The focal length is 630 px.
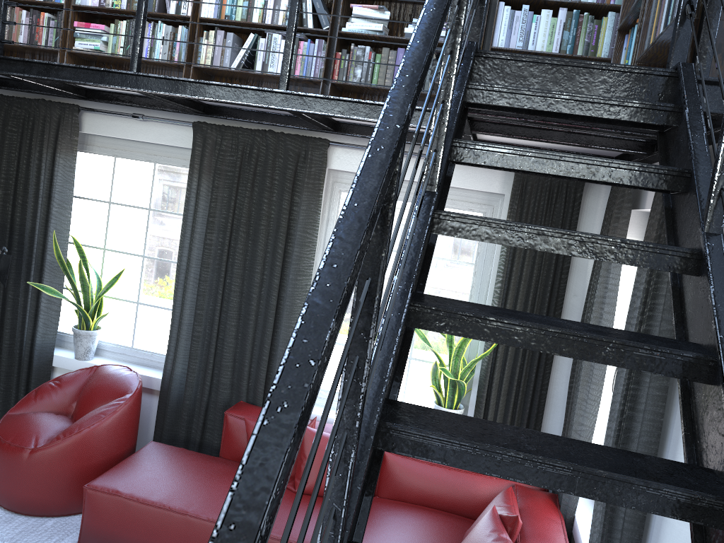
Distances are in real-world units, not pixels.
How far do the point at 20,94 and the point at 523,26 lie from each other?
3504 mm

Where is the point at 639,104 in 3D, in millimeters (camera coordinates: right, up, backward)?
(705, 359, -1592)

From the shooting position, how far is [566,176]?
1475mm

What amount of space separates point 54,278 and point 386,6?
2934 millimetres

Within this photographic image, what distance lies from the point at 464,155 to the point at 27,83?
4015mm

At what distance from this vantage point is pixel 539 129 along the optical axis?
9.46 ft

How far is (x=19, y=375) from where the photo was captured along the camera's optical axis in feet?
14.7

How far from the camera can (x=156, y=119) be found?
4199mm

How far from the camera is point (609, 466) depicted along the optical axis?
3.20 ft

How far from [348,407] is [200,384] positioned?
3.65 m

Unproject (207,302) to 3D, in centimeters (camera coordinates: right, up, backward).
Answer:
(-103, -38, -417)

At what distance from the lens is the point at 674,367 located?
3.62 feet

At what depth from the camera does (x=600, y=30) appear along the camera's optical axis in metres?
3.43

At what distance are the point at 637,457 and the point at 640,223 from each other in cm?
259

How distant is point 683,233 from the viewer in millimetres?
1399

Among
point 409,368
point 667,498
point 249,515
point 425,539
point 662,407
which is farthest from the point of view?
point 409,368

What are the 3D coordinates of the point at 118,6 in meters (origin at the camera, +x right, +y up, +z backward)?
(-1.56, 1.54, -4.01)

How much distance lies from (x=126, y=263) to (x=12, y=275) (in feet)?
2.57

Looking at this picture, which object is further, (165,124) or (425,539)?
(165,124)

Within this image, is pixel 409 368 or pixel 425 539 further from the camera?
pixel 409 368

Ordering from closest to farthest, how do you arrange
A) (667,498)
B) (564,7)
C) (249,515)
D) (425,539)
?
1. (249,515)
2. (667,498)
3. (425,539)
4. (564,7)

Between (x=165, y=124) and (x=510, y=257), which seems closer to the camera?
(x=510, y=257)

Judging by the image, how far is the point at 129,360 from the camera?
4.57 metres
